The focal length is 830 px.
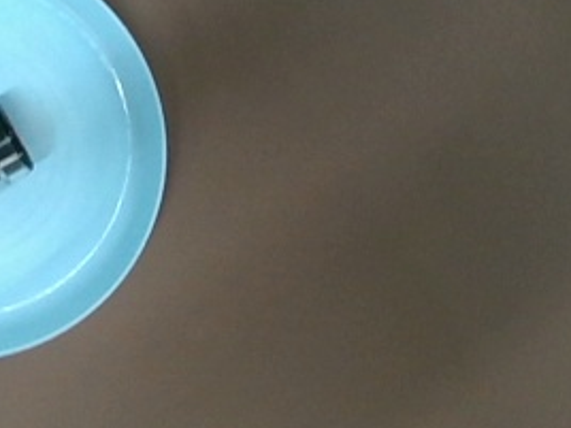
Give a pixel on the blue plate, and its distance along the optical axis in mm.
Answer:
[75,280], 372 mm

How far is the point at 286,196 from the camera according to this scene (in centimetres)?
40.5

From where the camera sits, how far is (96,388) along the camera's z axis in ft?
1.299

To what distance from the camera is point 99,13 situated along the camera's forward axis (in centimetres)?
34.5

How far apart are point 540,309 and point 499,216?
57mm

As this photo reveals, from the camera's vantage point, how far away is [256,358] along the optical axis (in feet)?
1.369

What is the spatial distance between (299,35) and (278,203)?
0.081 m

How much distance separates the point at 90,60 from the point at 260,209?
0.109m

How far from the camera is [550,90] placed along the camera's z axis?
0.435m

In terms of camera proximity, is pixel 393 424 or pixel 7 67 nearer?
pixel 7 67

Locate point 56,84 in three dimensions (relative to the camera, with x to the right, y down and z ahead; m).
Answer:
(-0.101, -0.058, 0.355)

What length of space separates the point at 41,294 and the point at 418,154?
195 mm

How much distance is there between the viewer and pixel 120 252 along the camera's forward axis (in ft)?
1.221

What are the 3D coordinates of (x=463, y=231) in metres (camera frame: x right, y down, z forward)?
(0.087, 0.008, 0.436)

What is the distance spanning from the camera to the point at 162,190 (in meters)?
0.368

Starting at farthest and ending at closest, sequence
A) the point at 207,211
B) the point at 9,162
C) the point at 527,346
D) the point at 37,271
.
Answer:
the point at 527,346 > the point at 207,211 > the point at 37,271 > the point at 9,162

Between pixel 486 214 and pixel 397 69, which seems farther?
pixel 486 214

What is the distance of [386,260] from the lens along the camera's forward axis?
1.401 feet
